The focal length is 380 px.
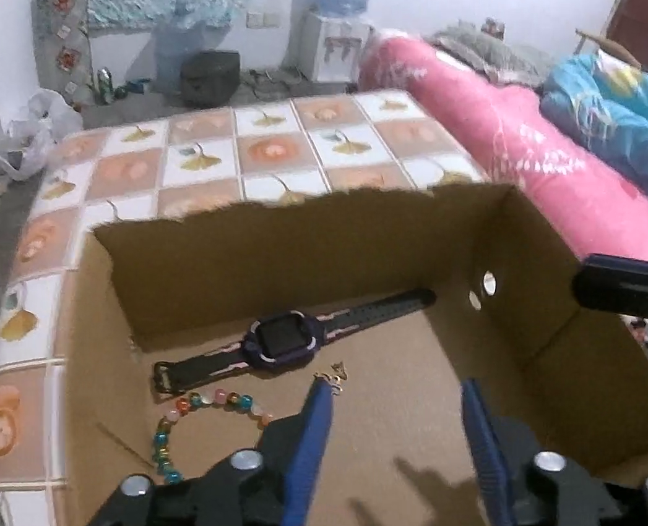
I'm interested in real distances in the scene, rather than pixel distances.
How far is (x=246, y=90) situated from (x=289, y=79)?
26.4cm

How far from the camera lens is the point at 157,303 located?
0.24 meters

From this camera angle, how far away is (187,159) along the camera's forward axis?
0.44 meters

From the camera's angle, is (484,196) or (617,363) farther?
(484,196)

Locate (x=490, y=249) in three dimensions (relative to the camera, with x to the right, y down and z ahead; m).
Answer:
(0.139, -0.013, 0.298)

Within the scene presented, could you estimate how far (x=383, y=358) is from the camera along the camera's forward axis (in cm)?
27.7

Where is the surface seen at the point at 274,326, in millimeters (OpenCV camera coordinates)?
(-36, 45, 272)

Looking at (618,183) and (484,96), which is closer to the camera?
(618,183)

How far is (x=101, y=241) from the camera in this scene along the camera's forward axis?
0.649 ft

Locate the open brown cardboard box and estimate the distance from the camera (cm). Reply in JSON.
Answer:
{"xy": [577, 376], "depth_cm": 21.4}

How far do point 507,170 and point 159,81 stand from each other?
180.5 cm

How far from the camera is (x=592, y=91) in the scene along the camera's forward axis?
1.894 feet

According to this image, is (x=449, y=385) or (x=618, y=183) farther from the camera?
(x=618, y=183)

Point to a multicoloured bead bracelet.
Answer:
(187, 426)

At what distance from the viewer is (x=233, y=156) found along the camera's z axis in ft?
1.49

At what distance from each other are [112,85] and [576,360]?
7.092ft

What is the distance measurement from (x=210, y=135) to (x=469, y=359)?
0.42 meters

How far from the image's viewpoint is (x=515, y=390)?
0.26m

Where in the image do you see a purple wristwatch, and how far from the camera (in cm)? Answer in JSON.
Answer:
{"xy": [283, 342], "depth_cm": 26.4}

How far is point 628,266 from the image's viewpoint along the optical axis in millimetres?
136
